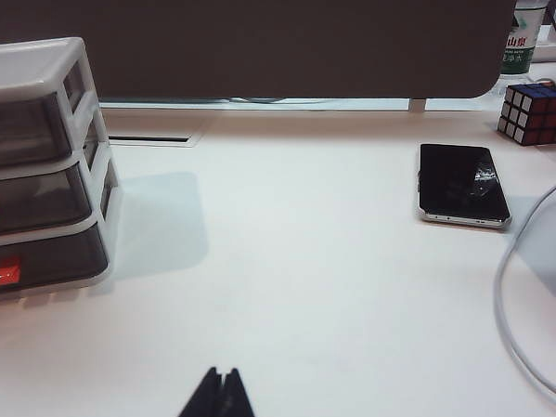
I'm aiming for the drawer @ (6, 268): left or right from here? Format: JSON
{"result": "left"}
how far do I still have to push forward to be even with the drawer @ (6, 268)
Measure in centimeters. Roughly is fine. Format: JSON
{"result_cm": 18}
